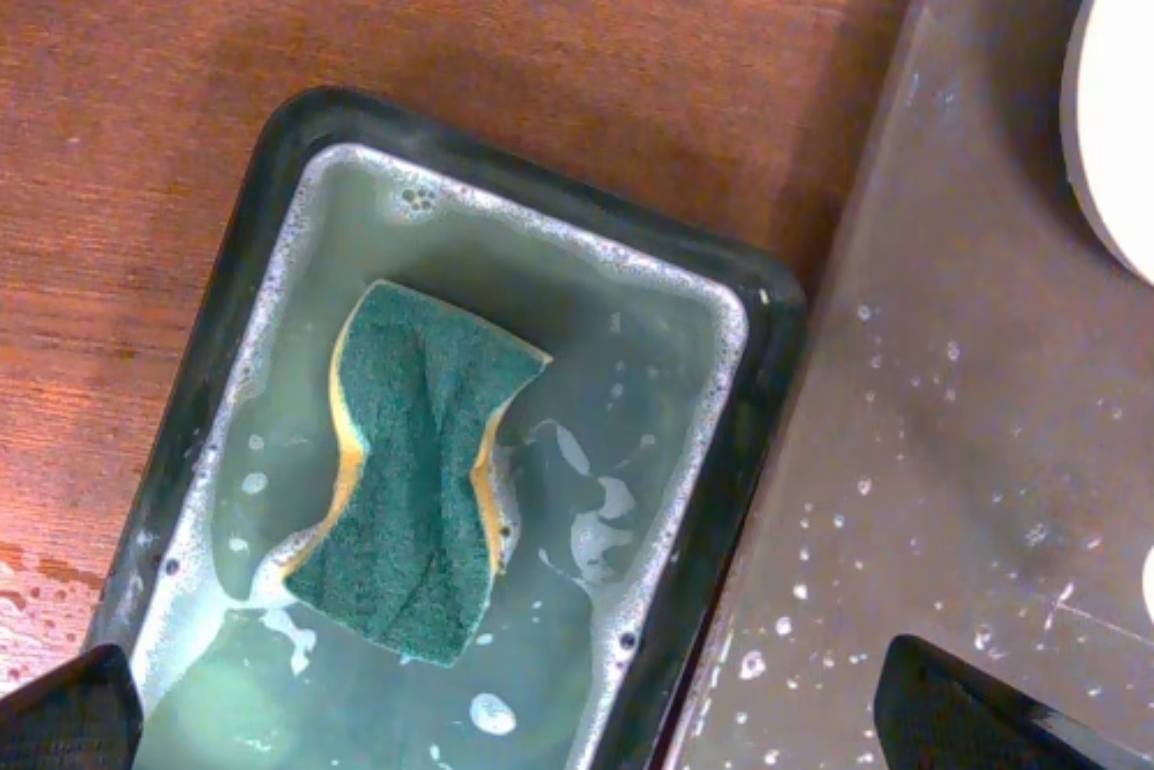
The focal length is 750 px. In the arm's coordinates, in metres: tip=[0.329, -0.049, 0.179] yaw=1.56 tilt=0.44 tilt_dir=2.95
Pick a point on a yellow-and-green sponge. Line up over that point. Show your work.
Yellow-and-green sponge: pixel (422, 465)
Where the gripper would land: (477, 507)
Offset right in the picture ≈ -0.018 m
Offset up in the picture ≈ 0.015 m
Picture right, in the arm's axes = (cos(yaw), sin(yaw)) = (cos(1.56), sin(1.56)) = (0.011, 1.000)
Picture up, in the arm's axes = (-sin(yaw), cos(yaw)) = (-1.000, 0.011)
Move = offset right * picture right + offset up * picture up = -0.018 * (0.011, 1.000) + 0.015 * (-1.000, 0.011) = (-0.015, -0.018) m
Goal = tip + move = (0.329, -0.049) + (-0.015, -0.018) = (0.314, -0.067) m
Distance to move = sqrt((-0.015)^2 + (-0.018)^2) = 0.023 m
Already lined up (within 0.02 m)? 0.023 >= 0.02, so no
